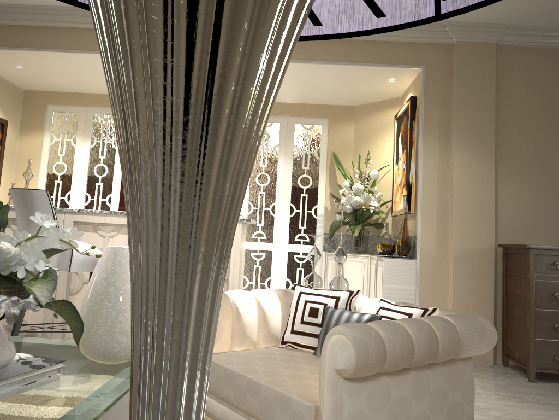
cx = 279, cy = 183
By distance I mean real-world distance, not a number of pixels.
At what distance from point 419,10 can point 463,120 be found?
3288mm

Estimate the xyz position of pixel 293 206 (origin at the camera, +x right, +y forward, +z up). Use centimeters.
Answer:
(14, 457, -21)

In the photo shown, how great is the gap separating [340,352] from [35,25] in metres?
3.59

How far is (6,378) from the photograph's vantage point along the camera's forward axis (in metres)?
1.24

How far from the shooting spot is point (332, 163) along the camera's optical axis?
15.1ft

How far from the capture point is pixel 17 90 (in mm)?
4660

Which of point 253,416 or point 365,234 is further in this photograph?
point 365,234

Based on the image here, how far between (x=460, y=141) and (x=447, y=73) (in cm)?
53

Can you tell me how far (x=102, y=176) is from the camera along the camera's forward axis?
4.65 m

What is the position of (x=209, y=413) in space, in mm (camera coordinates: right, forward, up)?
(-229, 1589, -752)

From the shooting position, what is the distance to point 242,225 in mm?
3054

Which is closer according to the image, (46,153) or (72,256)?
(72,256)

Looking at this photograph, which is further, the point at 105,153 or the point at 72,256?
the point at 105,153

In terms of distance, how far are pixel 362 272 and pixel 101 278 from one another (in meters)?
2.82

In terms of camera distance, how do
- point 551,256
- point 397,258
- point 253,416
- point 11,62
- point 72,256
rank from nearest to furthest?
point 253,416 < point 72,256 < point 551,256 < point 397,258 < point 11,62

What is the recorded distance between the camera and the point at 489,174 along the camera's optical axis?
11.2ft

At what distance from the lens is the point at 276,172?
462cm

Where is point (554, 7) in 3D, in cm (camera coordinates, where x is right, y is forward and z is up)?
(183, 321, 117)

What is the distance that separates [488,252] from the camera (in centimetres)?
334

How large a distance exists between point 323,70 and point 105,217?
1.93 m

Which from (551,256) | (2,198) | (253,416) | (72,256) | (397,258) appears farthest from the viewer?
(2,198)

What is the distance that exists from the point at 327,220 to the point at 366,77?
1.39 m

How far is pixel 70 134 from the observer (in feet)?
15.5
